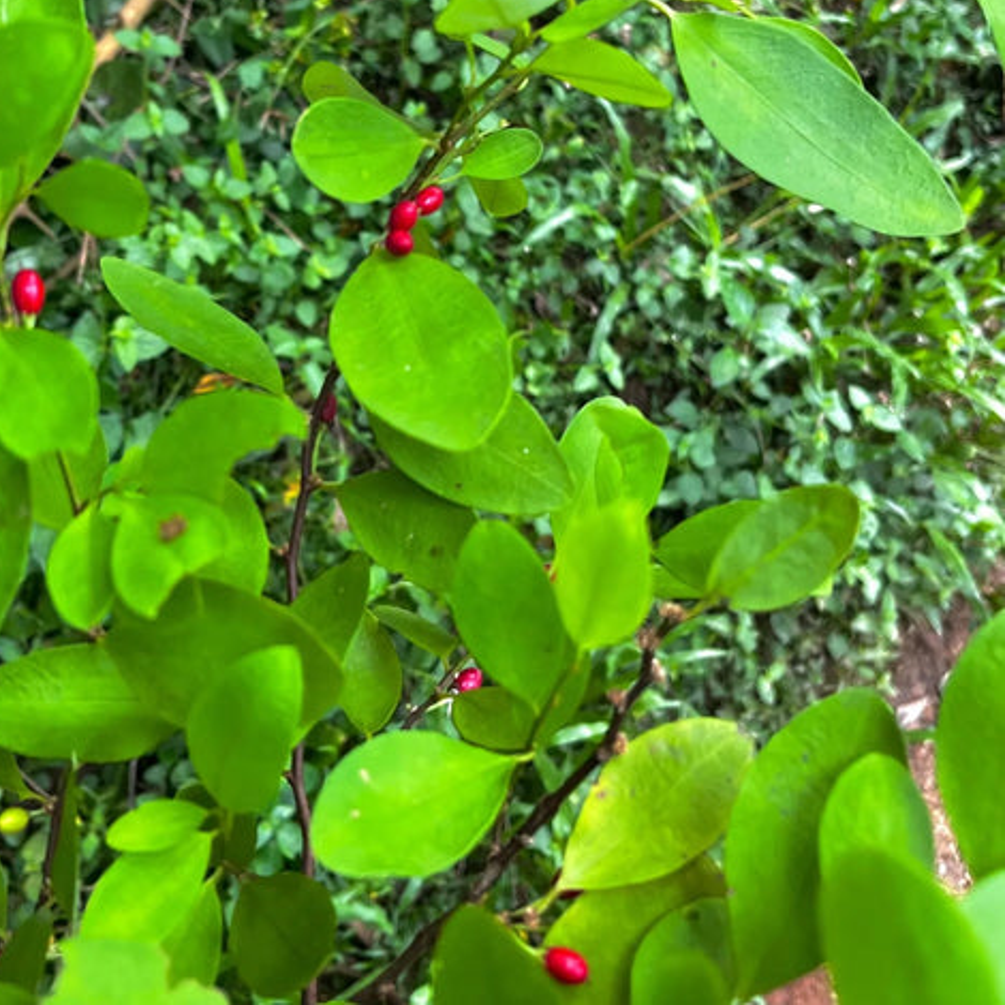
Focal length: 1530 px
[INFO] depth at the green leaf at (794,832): 0.286 meters
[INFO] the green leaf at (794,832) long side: 0.060 meters
